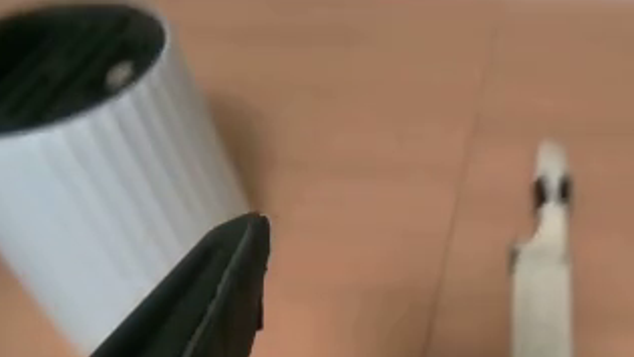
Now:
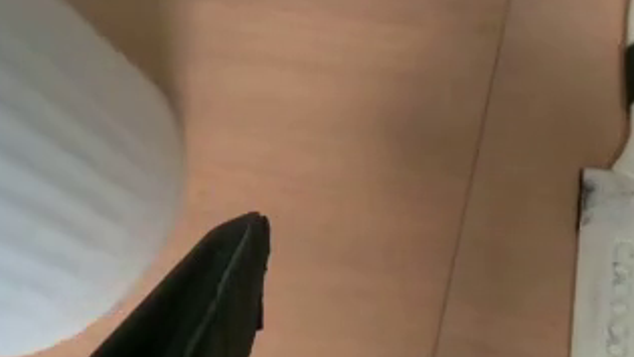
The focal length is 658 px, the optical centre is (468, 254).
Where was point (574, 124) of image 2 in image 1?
[507, 224]
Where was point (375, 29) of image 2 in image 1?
[384, 182]
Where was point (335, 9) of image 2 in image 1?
[359, 173]
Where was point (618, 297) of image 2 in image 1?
[537, 303]
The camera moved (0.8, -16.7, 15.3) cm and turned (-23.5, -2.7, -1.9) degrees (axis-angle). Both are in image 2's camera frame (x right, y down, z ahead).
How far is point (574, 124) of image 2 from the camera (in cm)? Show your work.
In image 1: (507, 224)
Lens distortion: small
With the camera's turn undone = (507, 224) rotated by (23.5, 2.7, 1.9) degrees = (551, -67)
Shift in y = -67 - 124 = -191 px
Pixels from centre = -67 - 254 = -321 px
Depth = (focal length * move down - pixels from centre * move ahead) / shift = (658 * (-16.7) - (-321) * 15.3) / (-191) = (-10988.6 - (-4911.3)) / (-191) = -6077.3 / (-191) = 31.8 cm
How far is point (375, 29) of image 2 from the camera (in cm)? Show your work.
In image 1: (384, 182)
Lens distortion: small
With the camera's turn undone = (384, 182) rotated by (23.5, 2.7, 1.9) degrees = (414, -124)
Shift in y = -124 - 29 = -153 px
Pixels from centre = -124 - 254 = -378 px
Depth = (focal length * move down - pixels from centre * move ahead) / shift = (658 * (-16.7) - (-378) * 15.3) / (-153) = (-10988.6 - (-5783.4)) / (-153) = -5205.2 / (-153) = 34.0 cm
